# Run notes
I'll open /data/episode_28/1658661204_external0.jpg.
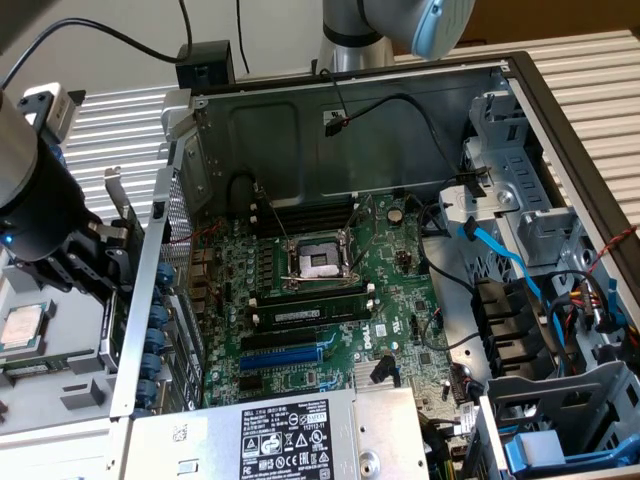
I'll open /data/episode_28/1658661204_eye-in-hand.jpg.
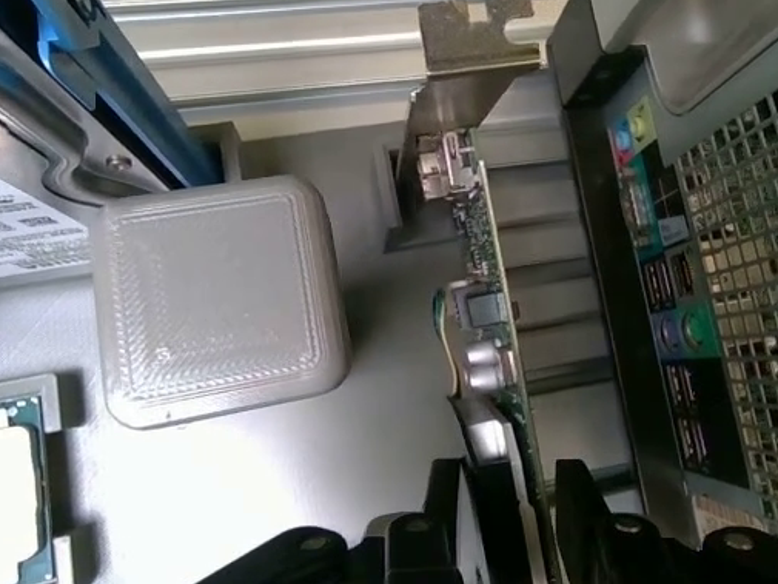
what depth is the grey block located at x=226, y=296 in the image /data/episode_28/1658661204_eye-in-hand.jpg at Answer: 7.4 centimeters
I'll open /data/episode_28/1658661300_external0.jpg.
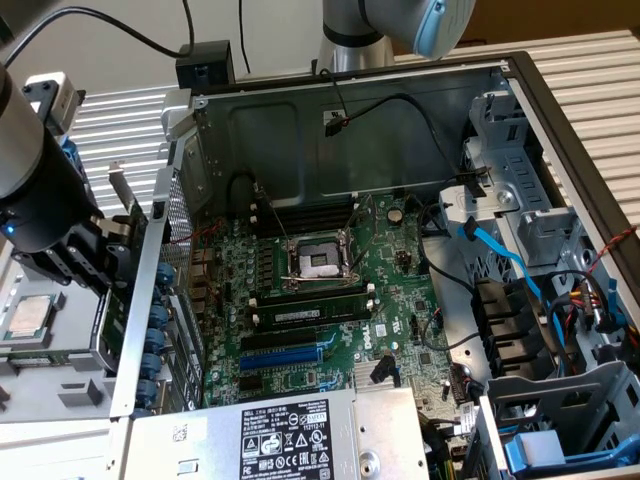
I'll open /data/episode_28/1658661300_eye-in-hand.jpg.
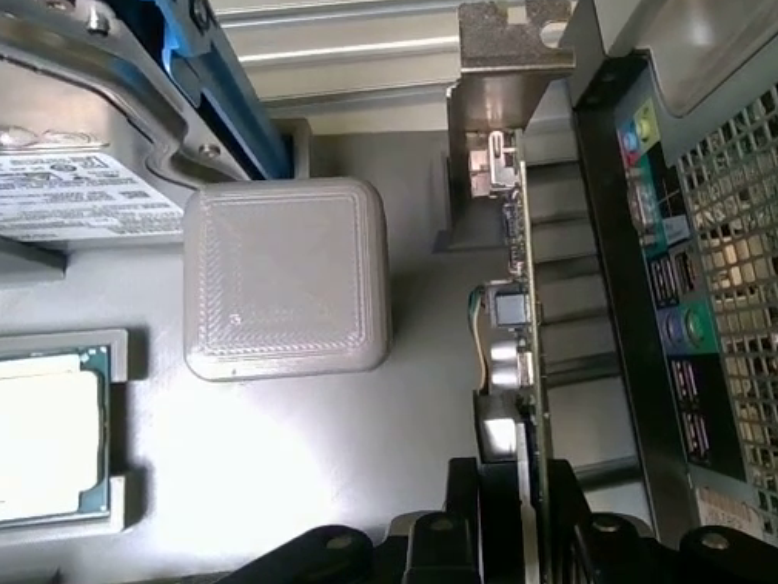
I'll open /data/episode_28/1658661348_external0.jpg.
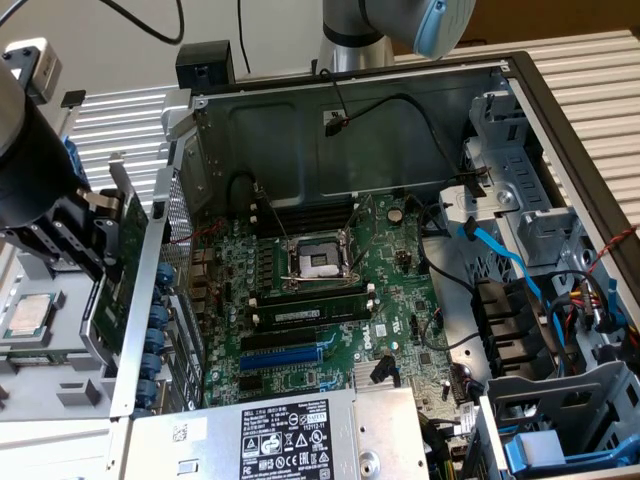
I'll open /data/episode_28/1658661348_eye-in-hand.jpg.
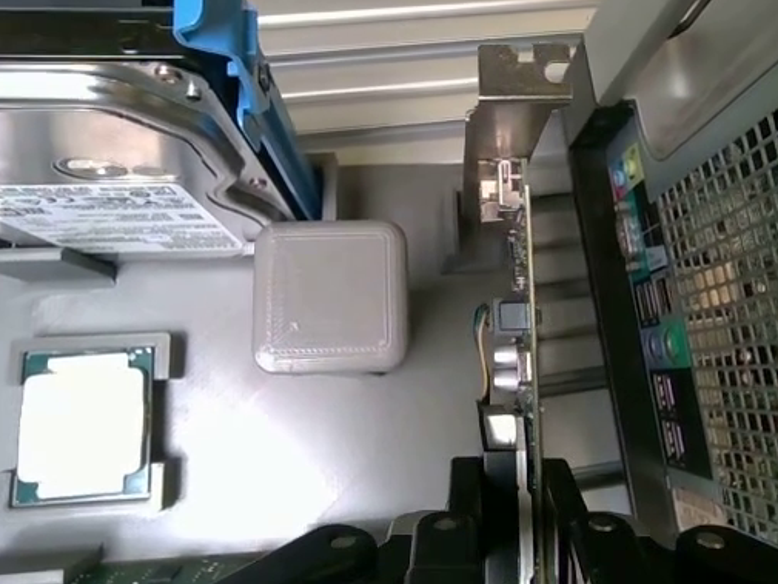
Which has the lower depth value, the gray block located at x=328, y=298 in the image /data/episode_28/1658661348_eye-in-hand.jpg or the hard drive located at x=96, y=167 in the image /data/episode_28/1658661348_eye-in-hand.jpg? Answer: the gray block
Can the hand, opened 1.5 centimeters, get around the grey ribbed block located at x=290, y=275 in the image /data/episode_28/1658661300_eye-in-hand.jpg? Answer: nope
